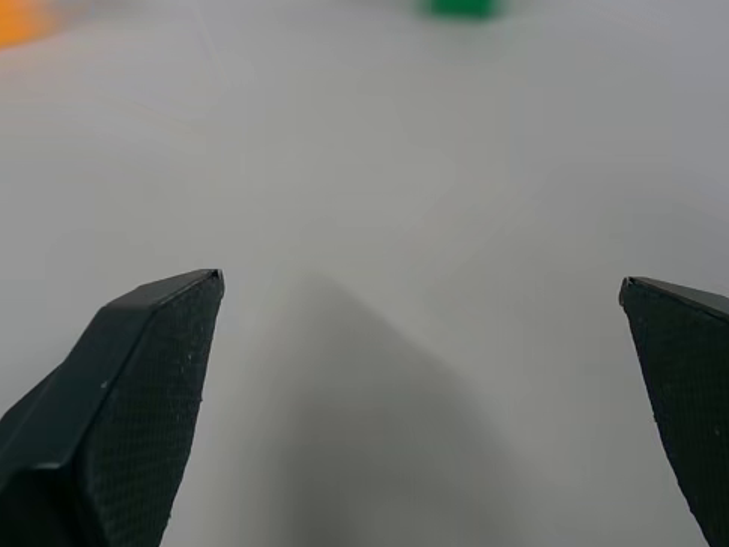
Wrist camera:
Depth estimate for point (125, 346), please. (Unit: m)
About 0.068 m.
Guess how far point (87, 338) is from the lens. (Unit: m)
Depth: 0.070 m.
What's the camera depth reading for point (196, 301) (m)?
Maybe 0.089 m.
Tell me the distance from the viewpoint to point (185, 347). (Unit: m)
It's about 0.084 m away.
does the camera sit more than 0.08 m from point (349, 292)
Yes.
Could you estimate how far point (448, 373) is from the camera (m)?
Depth: 0.126 m.
